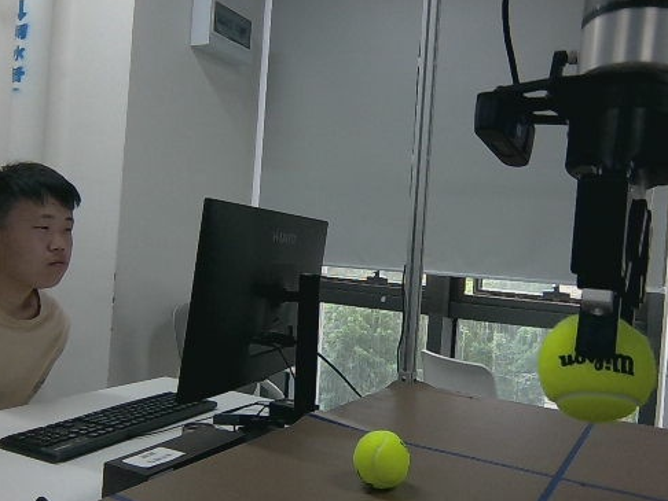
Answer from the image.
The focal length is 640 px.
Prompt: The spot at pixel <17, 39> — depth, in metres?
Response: About 2.24 metres.

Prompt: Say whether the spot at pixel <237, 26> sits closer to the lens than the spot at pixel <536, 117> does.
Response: No.

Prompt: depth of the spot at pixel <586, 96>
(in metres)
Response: About 0.40 metres.

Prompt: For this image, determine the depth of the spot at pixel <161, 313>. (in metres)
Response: About 2.42 metres.

